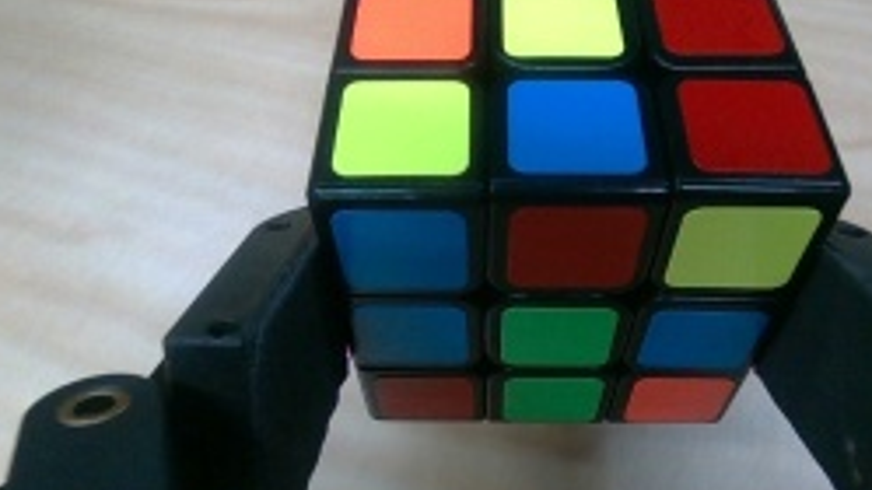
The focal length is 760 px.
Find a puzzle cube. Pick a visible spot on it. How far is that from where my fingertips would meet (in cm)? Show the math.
Where the fingertips would meet: at (538, 271), depth ≈ 11.2 cm
Puzzle cube: at (576, 138), depth ≈ 7.3 cm
Forward = object depth - fingertip depth = 7.3 - 11.2 = -3.9 cm
Right of the fingertips ≈ 0.0 cm
Down from the fingertips ≈ -1.5 cm
Distance = √(forward² + right² + down²) = √((-3.9)² + 0.0² + (-1.5)²) = 4.2 cm
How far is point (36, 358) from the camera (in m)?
0.167
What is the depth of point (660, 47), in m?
0.078
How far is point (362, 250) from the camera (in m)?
0.077
